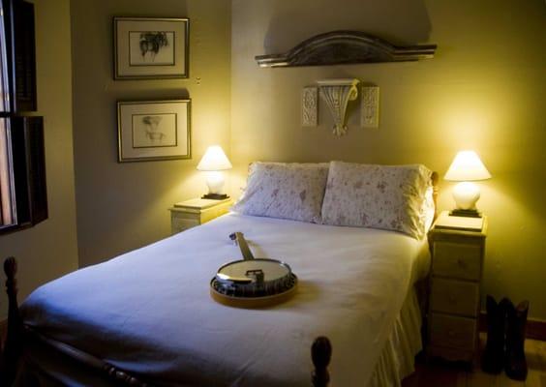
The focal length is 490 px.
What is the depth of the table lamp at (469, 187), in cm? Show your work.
Endpoints: (467, 150), (467, 216)
Physical span ~ 39.7 cm
Span in the image = 216 - 150 = 66 px
Depth = focal length * physical span / span in the image = 490 * 39.7 / 66 = 294.7 cm
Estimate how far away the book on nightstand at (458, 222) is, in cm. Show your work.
Endpoints: (435, 219), (484, 223)
Physical span ~ 27.6 cm
Span in the image = sqrt((484 - 435)**2 + (223 - 219)**2) = 49 px
Depth = focal length * physical span / span in the image = 490 * 27.6 / 49 = 276.0 cm
